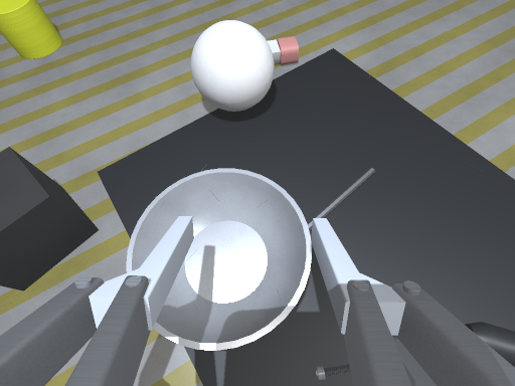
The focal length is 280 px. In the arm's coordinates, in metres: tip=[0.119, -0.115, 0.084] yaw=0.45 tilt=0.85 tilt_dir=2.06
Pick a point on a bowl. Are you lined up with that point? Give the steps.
Bowl: pixel (227, 257)
Spot straight below the gripper: (257, 258)
Gap right in the picture ~ -0.019 m
Gap up in the picture ~ 0.000 m
Picture right, in the arm's axes = (cos(yaw), sin(yaw)) = (cos(0.45), sin(0.45)) = (0.900, 0.435)
Picture up, in the arm's axes = (-sin(yaw), cos(yaw)) = (-0.435, 0.900)
Move = gap right * picture right + gap up * picture up = -0.019 * (0.900, 0.435) + 0.000 * (-0.435, 0.900) = (-0.017, -0.008) m
Target = tip + move = (0.119, -0.115) + (-0.017, -0.008) = (0.102, -0.123) m
Length of the move = sqrt((-0.017)**2 + (-0.008)**2) = 0.019 m
Lined up (within 0.02 m)? 0.019 < 0.02, so yes
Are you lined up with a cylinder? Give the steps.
Cylinder: pixel (28, 28)
Spot straight below the gripper: (257, 258)
Gap right in the picture ~ -0.230 m
Gap up in the picture ~ 0.221 m
Picture right, in the arm's axes = (cos(yaw), sin(yaw)) = (cos(0.45), sin(0.45)) = (0.900, 0.435)
Picture up, in the arm's axes = (-sin(yaw), cos(yaw)) = (-0.435, 0.900)
Move = gap right * picture right + gap up * picture up = -0.230 * (0.900, 0.435) + 0.221 * (-0.435, 0.900) = (-0.303, 0.099) m
Target = tip + move = (0.119, -0.115) + (-0.303, 0.099) = (-0.184, -0.016) m
Length of the move = sqrt((-0.303)**2 + 0.099**2) = 0.319 m
Lined up (within 0.02 m)? 0.319 >= 0.02, so no
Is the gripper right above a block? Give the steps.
Block: pixel (35, 222)
Spot straight below the gripper: (257, 258)
Gap right in the picture ~ -0.125 m
Gap up in the picture ~ 0.009 m
Picture right, in the arm's axes = (cos(yaw), sin(yaw)) = (cos(0.45), sin(0.45)) = (0.900, 0.435)
Picture up, in the arm's axes = (-sin(yaw), cos(yaw)) = (-0.435, 0.900)
Move = gap right * picture right + gap up * picture up = -0.125 * (0.900, 0.435) + 0.009 * (-0.435, 0.900) = (-0.116, -0.046) m
Target = tip + move = (0.119, -0.115) + (-0.116, -0.046) = (0.003, -0.161) m
Length of the move = sqrt((-0.116)**2 + (-0.046)**2) = 0.125 m
Lined up (within 0.02 m)? 0.125 >= 0.02, so no
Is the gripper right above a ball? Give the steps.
Ball: pixel (232, 65)
Spot straight below the gripper: (257, 258)
Gap right in the picture ~ -0.018 m
Gap up in the picture ~ 0.122 m
Picture right, in the arm's axes = (cos(yaw), sin(yaw)) = (cos(0.45), sin(0.45)) = (0.900, 0.435)
Picture up, in the arm's axes = (-sin(yaw), cos(yaw)) = (-0.435, 0.900)
Move = gap right * picture right + gap up * picture up = -0.018 * (0.900, 0.435) + 0.122 * (-0.435, 0.900) = (-0.069, 0.102) m
Target = tip + move = (0.119, -0.115) + (-0.069, 0.102) = (0.050, -0.013) m
Length of the move = sqrt((-0.069)**2 + 0.102**2) = 0.123 m
Lined up (within 0.02 m)? 0.123 >= 0.02, so no
